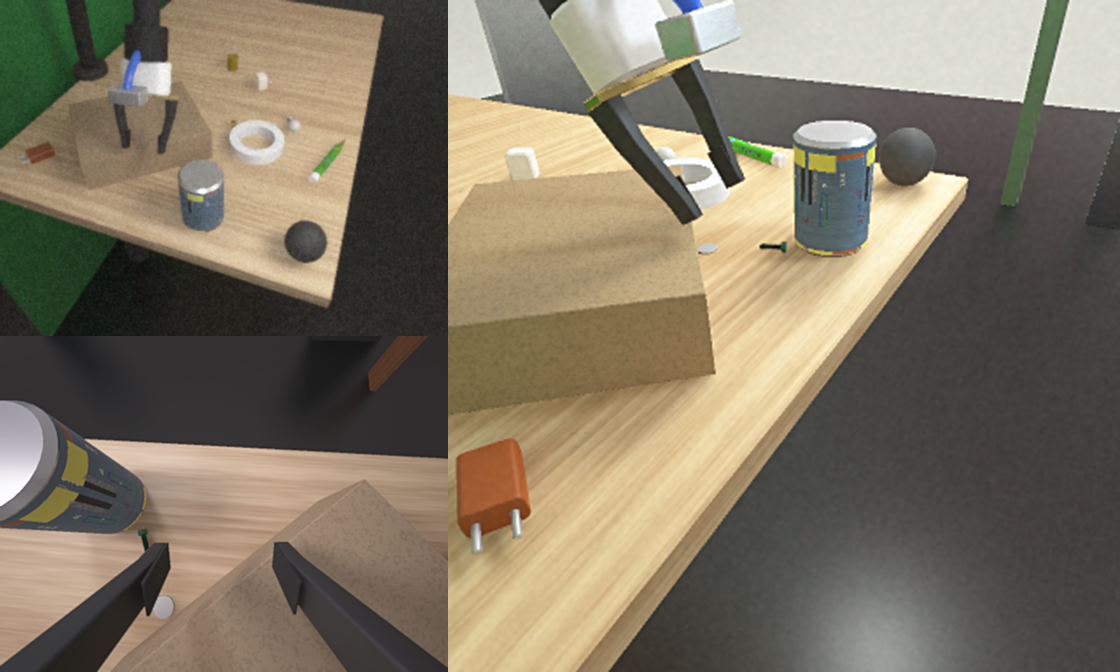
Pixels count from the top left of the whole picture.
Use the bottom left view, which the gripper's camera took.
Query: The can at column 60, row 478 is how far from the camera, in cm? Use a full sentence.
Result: The can at column 60, row 478 appears at a camera distance of 9.7 cm.
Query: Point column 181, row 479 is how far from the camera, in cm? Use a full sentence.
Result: Point column 181, row 479 appears at a camera distance of 20.2 cm.
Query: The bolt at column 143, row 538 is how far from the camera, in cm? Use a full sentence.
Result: The bolt at column 143, row 538 appears at a camera distance of 18.1 cm.
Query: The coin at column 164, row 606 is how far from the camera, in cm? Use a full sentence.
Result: The coin at column 164, row 606 appears at a camera distance of 17.2 cm.
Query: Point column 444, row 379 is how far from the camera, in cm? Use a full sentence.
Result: Point column 444, row 379 appears at a camera distance of 120.2 cm.
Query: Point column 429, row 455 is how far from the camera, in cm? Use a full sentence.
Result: Point column 429, row 455 appears at a camera distance of 109.2 cm.
